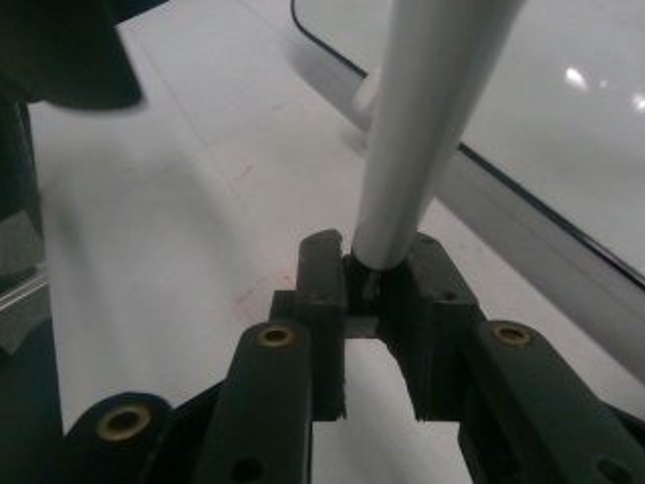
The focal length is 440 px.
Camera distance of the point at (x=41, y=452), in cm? Around 25.8 cm.
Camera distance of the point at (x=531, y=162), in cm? Around 15.1 cm.
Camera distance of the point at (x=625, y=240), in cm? Around 12.7 cm.
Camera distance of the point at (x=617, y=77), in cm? Around 13.3 cm.
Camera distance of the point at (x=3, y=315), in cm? Around 141.8 cm.
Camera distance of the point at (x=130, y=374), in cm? Around 18.5 cm.
